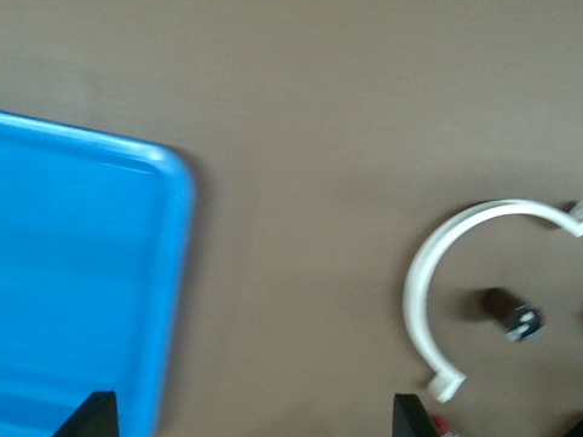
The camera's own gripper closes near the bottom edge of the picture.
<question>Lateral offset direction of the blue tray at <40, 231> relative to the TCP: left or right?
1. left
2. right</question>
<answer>1. left</answer>
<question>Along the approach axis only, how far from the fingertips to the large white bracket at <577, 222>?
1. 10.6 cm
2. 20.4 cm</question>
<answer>2. 20.4 cm</answer>
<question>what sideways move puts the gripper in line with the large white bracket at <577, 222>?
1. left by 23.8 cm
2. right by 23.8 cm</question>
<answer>2. right by 23.8 cm</answer>
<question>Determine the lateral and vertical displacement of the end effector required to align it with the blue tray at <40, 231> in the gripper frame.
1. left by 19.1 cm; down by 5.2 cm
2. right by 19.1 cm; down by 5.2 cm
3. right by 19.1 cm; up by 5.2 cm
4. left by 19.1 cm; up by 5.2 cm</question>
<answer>4. left by 19.1 cm; up by 5.2 cm</answer>
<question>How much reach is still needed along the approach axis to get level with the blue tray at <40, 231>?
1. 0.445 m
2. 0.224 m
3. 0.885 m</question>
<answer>2. 0.224 m</answer>
